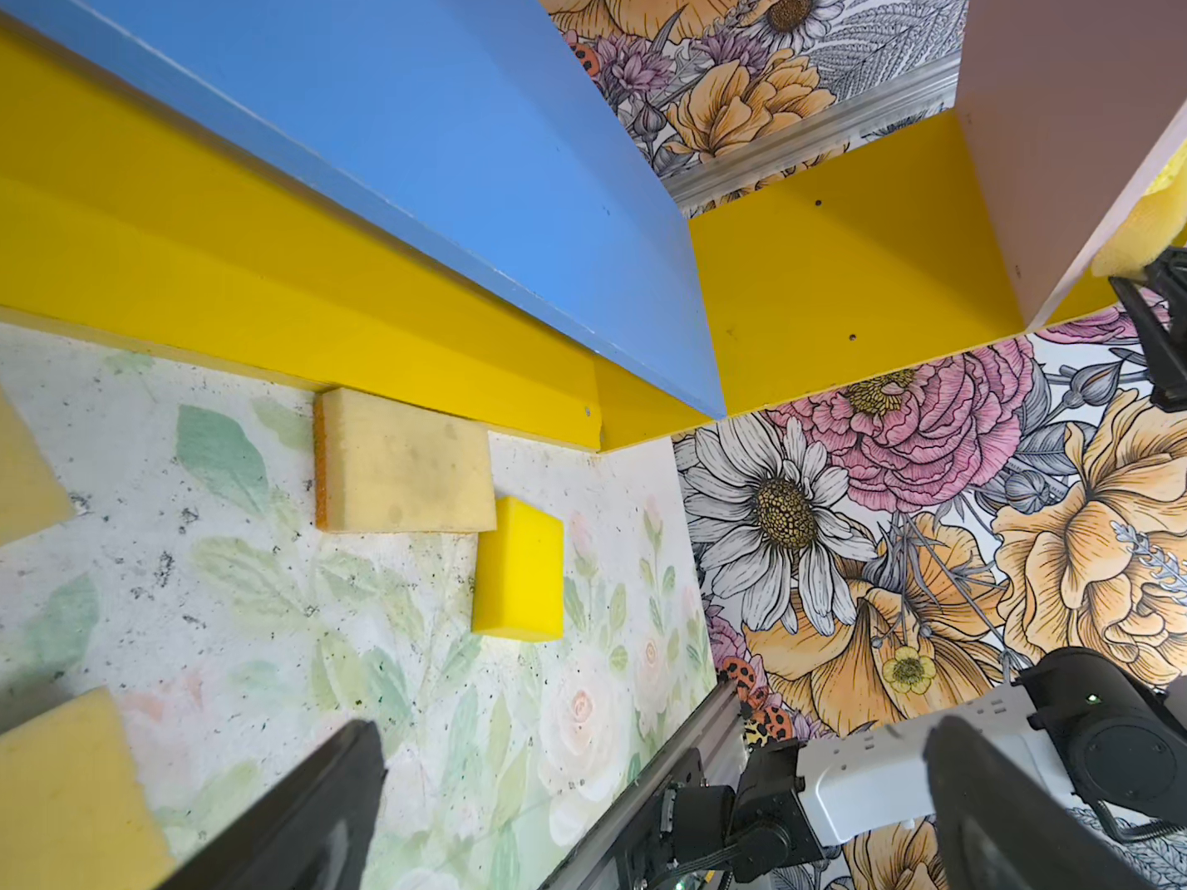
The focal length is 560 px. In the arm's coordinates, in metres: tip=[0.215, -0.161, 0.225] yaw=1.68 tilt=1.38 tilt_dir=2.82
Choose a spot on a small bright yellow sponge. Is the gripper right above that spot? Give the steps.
Small bright yellow sponge: at (519, 590)
Going straight down, the gripper lands at: (31, 818)
Gap right in the picture ≈ 0.195 m
Gap up in the picture ≈ 0.135 m
Picture right, in the arm's axes = (cos(yaw), sin(yaw)) = (cos(1.68), sin(1.68)) = (-0.109, 0.994)
Picture up, in the arm's axes = (-sin(yaw), cos(yaw)) = (-0.994, -0.109)
Move = gap right × picture right + gap up × picture up = 0.195 × (-0.109, 0.994) + 0.135 × (-0.994, -0.109) = (-0.155, 0.179) m
New position = tip + move = (0.215, -0.161) + (-0.155, 0.179) = (0.060, 0.018) m
Distance to move = √((-0.155)² + 0.179²) = 0.237 m
Lined up (within 0.02 m)? 0.237 ≥ 0.02, so no
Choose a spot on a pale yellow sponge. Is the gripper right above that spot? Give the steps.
Pale yellow sponge: at (403, 459)
Going straight down, the gripper lands at: (31, 818)
Gap right in the picture ≈ 0.082 m
Gap up in the picture ≈ 0.166 m
Picture right, in the arm's axes = (cos(yaw), sin(yaw)) = (cos(1.68), sin(1.68)) = (-0.109, 0.994)
Picture up, in the arm's axes = (-sin(yaw), cos(yaw)) = (-0.994, -0.109)
Move = gap right × picture right + gap up × picture up = 0.082 × (-0.109, 0.994) + 0.166 × (-0.994, -0.109) = (-0.174, 0.063) m
New position = tip + move = (0.215, -0.161) + (-0.174, 0.063) = (0.041, -0.098) m
Distance to move = √((-0.174)² + 0.063²) = 0.185 m
Lined up (within 0.02 m)? 0.185 ≥ 0.02, so no
